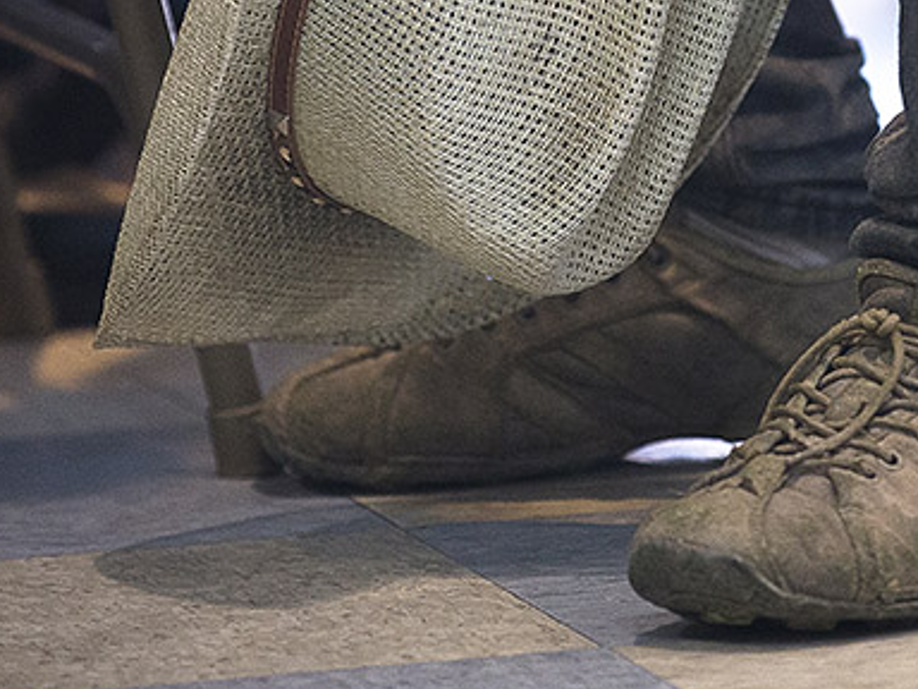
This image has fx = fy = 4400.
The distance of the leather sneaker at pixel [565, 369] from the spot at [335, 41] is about 0.26m.
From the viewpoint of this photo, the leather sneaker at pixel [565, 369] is 1.83m away.
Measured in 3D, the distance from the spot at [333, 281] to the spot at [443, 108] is 0.15m.
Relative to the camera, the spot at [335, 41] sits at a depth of 1.62m.
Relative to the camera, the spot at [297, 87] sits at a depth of 1.63m.
